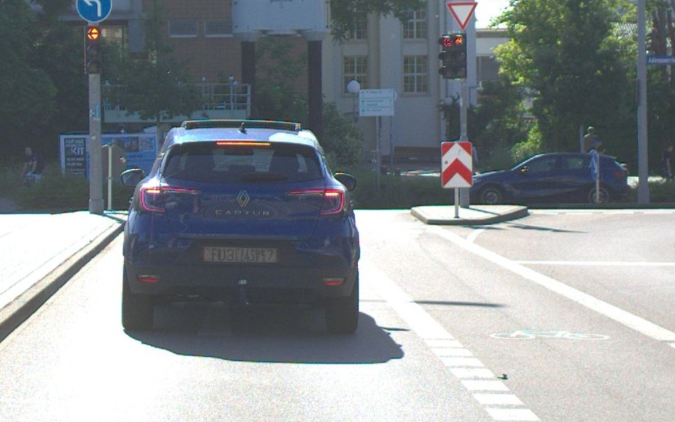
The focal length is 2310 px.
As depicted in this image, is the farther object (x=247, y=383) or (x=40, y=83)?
(x=40, y=83)

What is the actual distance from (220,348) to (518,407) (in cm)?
362

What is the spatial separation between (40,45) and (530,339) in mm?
61424

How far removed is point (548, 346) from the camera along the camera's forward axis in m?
17.0

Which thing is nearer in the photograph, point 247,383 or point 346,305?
point 247,383

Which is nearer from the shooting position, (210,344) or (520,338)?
(210,344)

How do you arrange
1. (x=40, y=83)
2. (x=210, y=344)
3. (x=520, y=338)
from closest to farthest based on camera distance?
(x=210, y=344)
(x=520, y=338)
(x=40, y=83)

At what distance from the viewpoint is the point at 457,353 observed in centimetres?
1628

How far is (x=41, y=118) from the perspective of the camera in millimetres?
78109

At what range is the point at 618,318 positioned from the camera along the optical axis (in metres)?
19.7

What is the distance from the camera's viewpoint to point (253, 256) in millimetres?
16751

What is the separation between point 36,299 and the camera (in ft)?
61.3

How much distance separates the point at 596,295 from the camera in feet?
73.2

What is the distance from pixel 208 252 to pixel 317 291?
2.74ft

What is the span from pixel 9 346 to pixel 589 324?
17.9 ft

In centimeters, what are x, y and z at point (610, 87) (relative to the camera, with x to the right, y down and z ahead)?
(750, -339, 6364)

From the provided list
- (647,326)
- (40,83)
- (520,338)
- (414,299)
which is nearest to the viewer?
(520,338)

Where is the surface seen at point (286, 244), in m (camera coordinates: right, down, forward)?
(-0.37, 0.24, 16.63)

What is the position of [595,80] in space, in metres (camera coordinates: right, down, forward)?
(7.09, -3.57, 63.78)

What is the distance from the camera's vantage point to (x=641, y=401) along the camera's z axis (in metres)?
13.7

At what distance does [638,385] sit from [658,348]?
2531 mm

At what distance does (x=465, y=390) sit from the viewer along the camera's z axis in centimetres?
1391

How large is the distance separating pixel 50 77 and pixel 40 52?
142 centimetres
